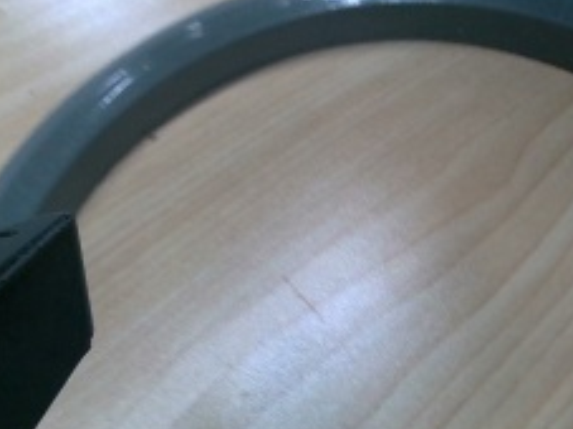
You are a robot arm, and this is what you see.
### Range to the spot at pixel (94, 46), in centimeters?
The depth is 20.9 centimeters.

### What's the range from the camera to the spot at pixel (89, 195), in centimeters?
About 17.4 centimeters from the camera.

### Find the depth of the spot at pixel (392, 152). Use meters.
The spot at pixel (392, 152) sits about 0.177 meters away.

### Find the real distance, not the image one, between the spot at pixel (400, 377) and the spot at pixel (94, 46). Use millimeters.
Just about 160 millimeters.

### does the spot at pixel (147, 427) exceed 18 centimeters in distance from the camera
No.

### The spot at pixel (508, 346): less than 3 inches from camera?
No.

